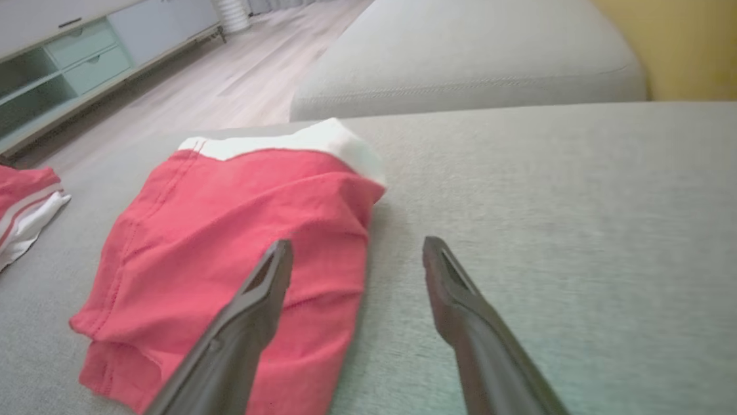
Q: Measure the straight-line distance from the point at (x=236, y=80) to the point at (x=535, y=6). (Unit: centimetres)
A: 175
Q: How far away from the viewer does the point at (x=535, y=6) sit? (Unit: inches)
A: 24
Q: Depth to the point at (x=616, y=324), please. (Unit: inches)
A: 6
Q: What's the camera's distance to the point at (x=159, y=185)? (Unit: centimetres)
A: 20
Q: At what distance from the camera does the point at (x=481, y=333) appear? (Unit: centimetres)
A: 7
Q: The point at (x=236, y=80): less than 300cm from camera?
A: yes
